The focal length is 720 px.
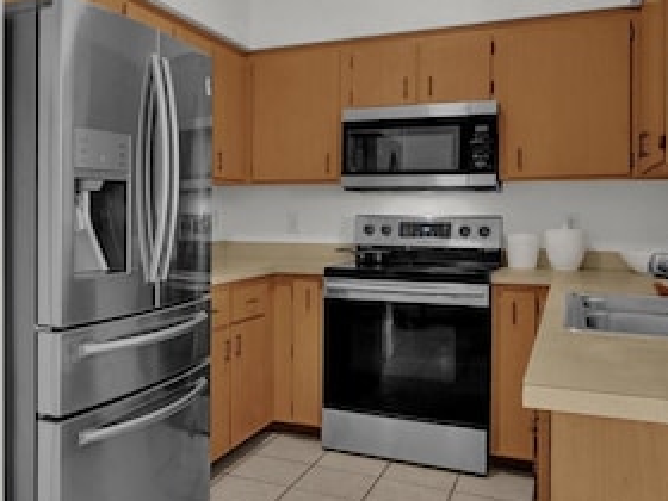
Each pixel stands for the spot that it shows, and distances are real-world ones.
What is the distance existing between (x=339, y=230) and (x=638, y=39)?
1784 mm

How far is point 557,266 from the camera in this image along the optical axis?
4.08 meters

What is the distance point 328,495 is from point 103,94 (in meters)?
2.04

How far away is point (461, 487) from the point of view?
3.49 m

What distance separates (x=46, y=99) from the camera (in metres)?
1.92

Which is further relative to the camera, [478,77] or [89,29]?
[478,77]

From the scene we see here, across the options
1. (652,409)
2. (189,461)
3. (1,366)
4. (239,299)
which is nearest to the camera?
(652,409)

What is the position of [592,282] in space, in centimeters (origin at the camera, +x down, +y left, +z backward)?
(13, -112, -363)

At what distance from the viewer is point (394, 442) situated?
3.76 metres

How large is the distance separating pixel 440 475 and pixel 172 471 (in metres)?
1.52

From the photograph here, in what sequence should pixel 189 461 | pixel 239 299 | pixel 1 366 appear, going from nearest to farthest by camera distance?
pixel 1 366, pixel 189 461, pixel 239 299

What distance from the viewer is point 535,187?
13.9ft

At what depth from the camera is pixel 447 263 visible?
13.9ft

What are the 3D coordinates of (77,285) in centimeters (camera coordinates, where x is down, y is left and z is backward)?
(10, 75, -202)

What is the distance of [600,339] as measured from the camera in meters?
1.78

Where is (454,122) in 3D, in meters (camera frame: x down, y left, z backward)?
(-0.67, -0.59, -3.99)

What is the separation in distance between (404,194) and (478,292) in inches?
36.9

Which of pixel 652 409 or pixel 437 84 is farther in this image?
pixel 437 84

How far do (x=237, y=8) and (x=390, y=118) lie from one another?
3.60 feet

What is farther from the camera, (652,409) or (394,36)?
(394,36)

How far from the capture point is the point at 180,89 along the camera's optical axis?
249 cm

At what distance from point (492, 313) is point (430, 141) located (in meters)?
0.97

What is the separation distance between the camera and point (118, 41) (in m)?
2.14
